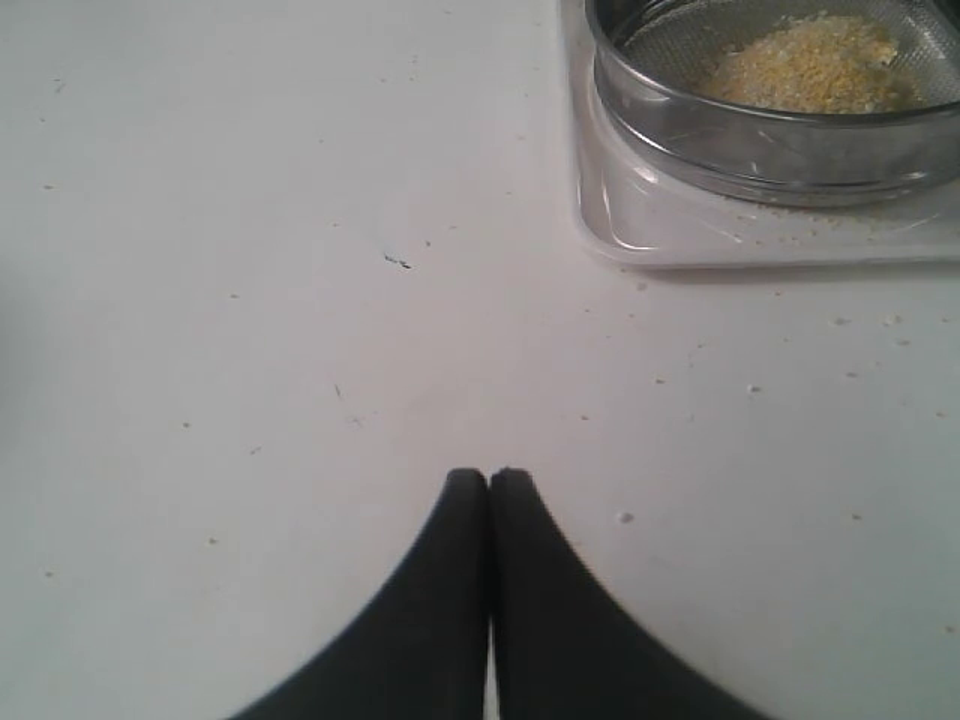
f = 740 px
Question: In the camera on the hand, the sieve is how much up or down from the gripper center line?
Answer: up: 7.3 centimeters

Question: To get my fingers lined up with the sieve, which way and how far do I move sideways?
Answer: right: 9.9 centimeters

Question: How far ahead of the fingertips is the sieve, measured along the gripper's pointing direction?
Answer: 34.2 centimeters

